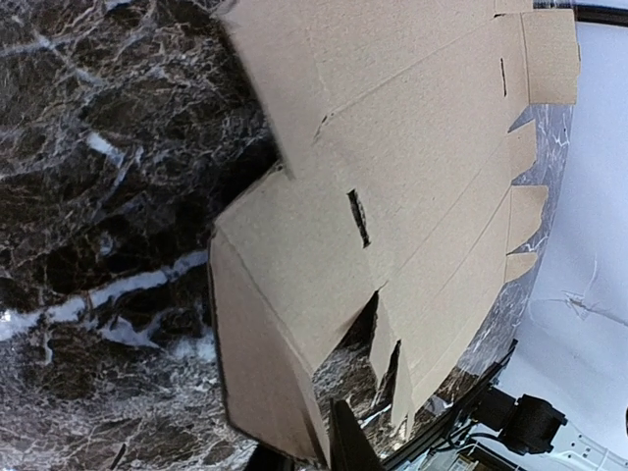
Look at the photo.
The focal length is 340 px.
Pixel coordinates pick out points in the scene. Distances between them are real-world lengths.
The direct distance between the spot at 471,388 and the spot at 382,336 works out to 14.5 inches.
Looking at the spot at 533,303 and the spot at 187,129, the camera sits closer to the spot at 187,129.
The distance between the lens and the spot at 471,388 is 16.7 inches.
